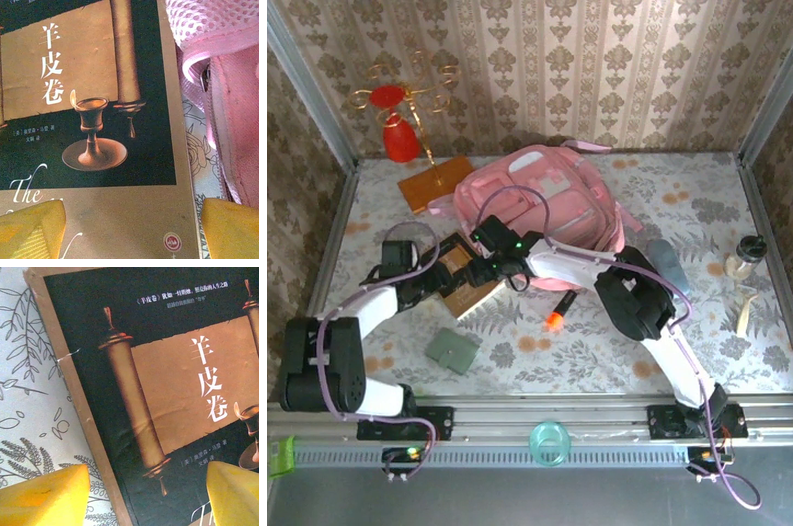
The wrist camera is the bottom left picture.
| straight-line distance the tan-bordered dark paperback book near [186, 390] to point [250, 468] | 2.7 inches |
| straight-line distance point [168, 344] to point [60, 517] | 3.5 inches |
| straight-line distance point [8, 339] to point [57, 420] | 1.7 inches |
